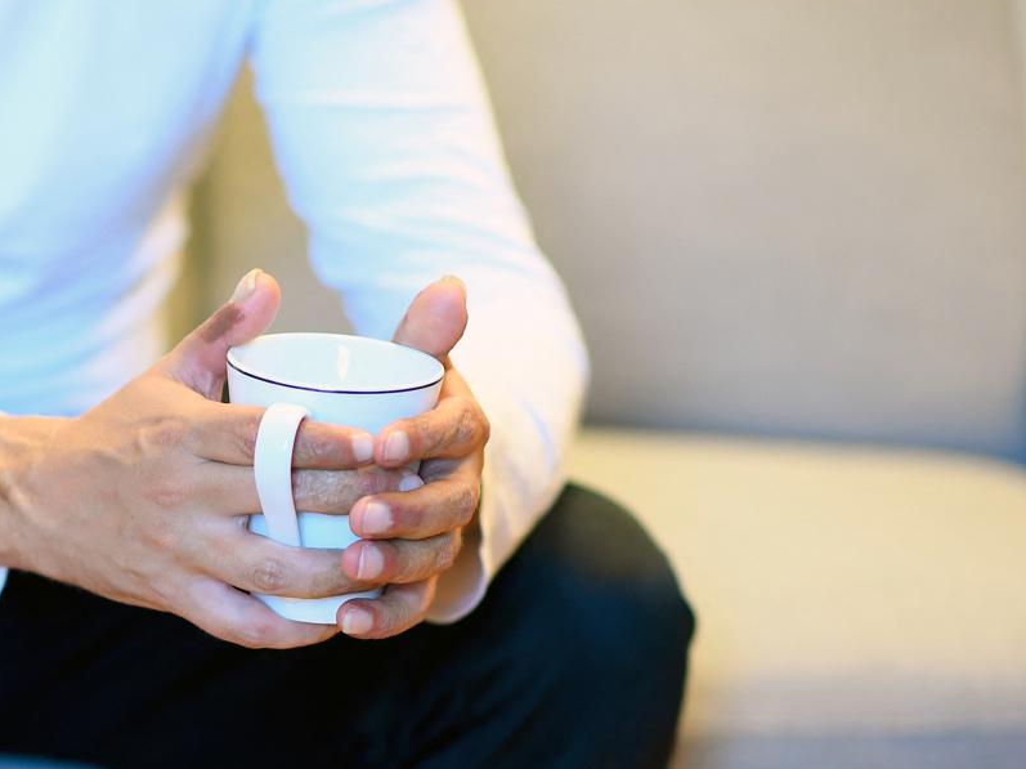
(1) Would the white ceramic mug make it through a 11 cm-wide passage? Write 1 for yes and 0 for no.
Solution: 1
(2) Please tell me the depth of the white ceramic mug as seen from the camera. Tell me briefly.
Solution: The distance from the camera to the white ceramic mug is 99.7 cm.
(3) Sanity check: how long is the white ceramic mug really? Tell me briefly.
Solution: Physically, the white ceramic mug is about 11.0 cm in length.
